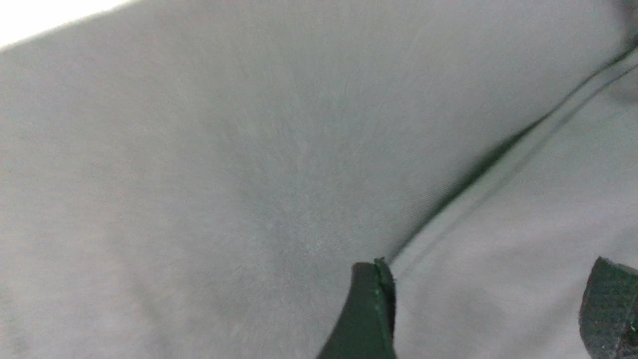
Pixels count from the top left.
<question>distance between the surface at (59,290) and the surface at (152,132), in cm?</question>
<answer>About 8.0 cm.</answer>
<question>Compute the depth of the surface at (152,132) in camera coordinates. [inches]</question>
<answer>About 7.9 in.</answer>
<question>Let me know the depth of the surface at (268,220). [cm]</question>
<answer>About 20.7 cm.</answer>
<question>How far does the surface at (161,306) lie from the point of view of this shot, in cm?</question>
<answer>About 20.4 cm.</answer>
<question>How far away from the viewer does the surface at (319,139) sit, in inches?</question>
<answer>About 8.2 in.</answer>
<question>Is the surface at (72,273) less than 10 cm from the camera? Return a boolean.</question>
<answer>False</answer>
